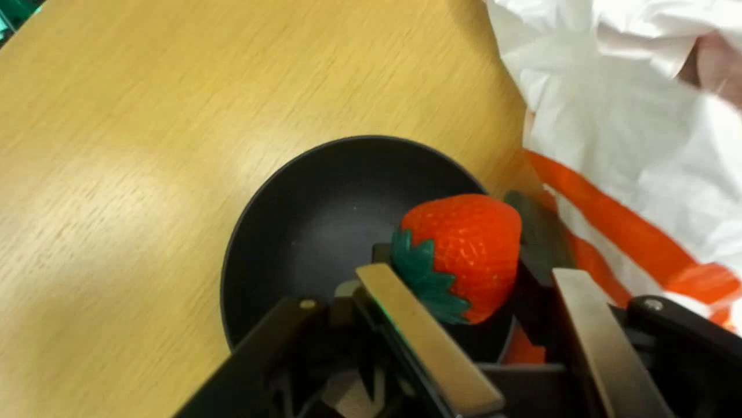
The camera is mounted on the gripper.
Question: The black bowl is how far from the camera?
(A) 0.292 meters
(B) 0.610 meters
Answer: A

Question: For a 0.02 meters opening, is the strawberry narrow enough?
(A) Yes
(B) No
Answer: B

Question: Report the depth value at the strawberry.
(A) 0.141 meters
(B) 0.023 meters
(C) 0.077 meters
(D) 0.042 meters
Answer: A

